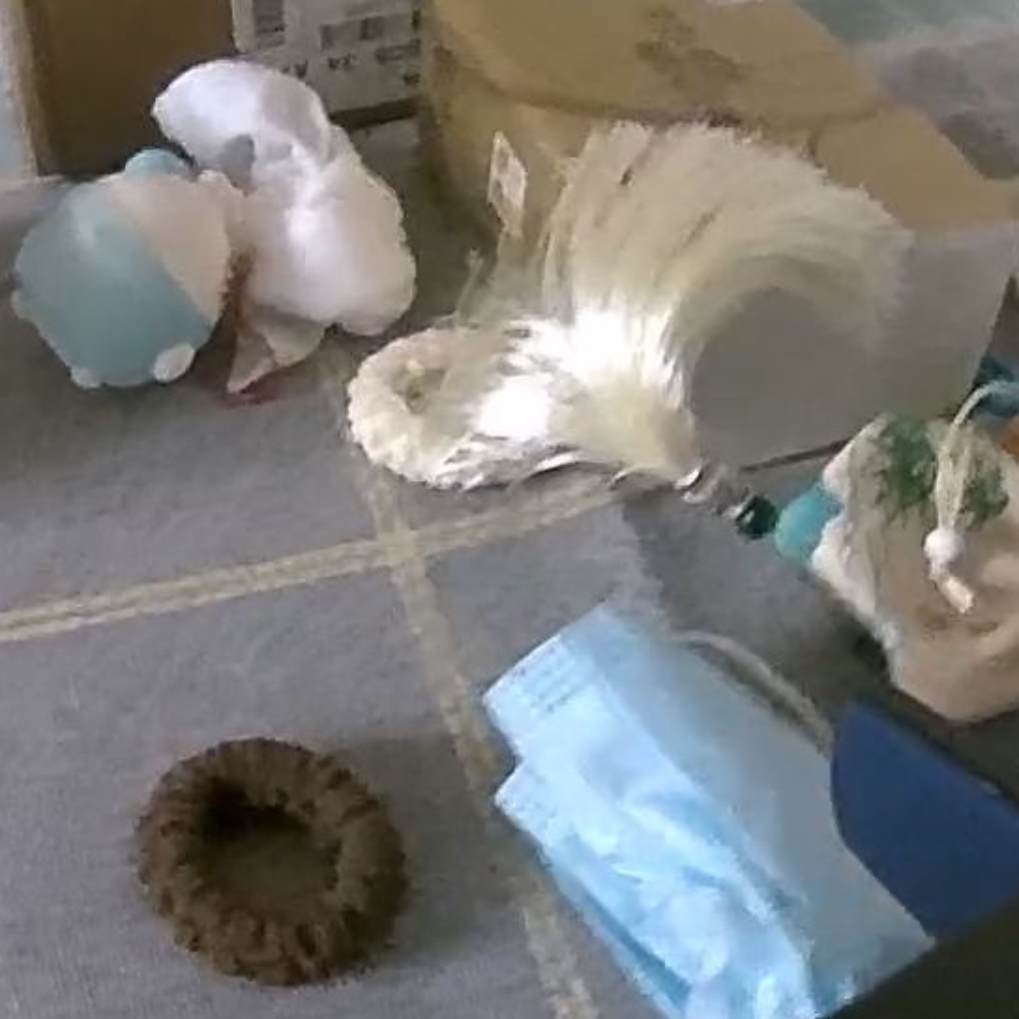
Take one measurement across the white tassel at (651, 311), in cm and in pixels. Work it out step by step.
Real size ≈ 9.6 cm
Edges: (477, 486), (806, 157)
Size in pixels = √((806 − 477)² + (486 − 157)²) = 465 px
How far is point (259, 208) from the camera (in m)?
0.326
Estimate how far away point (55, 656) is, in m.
0.267
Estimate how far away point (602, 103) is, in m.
0.301
